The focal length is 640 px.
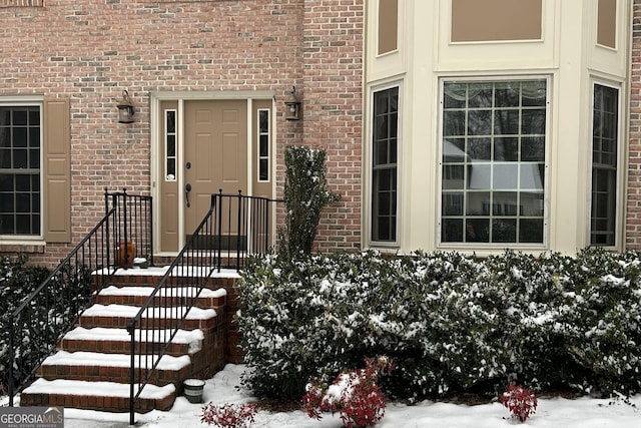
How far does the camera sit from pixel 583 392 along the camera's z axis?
524cm

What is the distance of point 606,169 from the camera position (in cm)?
689

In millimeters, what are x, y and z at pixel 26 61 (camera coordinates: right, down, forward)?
(-3807, -1972, 8234)

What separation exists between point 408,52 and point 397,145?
39.3 inches

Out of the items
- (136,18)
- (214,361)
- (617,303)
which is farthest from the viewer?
(136,18)

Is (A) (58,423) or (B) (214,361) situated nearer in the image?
(A) (58,423)

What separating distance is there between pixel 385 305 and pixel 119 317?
263 cm

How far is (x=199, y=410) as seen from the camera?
17.6 feet

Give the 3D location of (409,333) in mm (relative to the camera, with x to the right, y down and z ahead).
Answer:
(723, 972, 5184)

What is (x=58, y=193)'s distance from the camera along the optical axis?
27.0 feet

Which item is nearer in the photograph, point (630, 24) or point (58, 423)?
point (58, 423)

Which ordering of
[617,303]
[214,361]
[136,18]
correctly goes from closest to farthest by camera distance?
1. [617,303]
2. [214,361]
3. [136,18]

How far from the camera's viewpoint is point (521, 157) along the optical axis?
6.58 metres

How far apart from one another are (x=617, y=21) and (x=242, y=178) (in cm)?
466

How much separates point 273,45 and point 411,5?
192 centimetres

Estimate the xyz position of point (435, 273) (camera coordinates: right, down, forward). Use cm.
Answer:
(105, 54, 580)

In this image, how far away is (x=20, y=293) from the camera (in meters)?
7.57

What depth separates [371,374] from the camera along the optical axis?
480 centimetres

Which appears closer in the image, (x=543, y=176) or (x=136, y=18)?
(x=543, y=176)

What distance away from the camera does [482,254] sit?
6625mm

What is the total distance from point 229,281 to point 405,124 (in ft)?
8.18

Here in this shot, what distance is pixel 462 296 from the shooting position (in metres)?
5.26

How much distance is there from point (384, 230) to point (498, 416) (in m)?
2.83
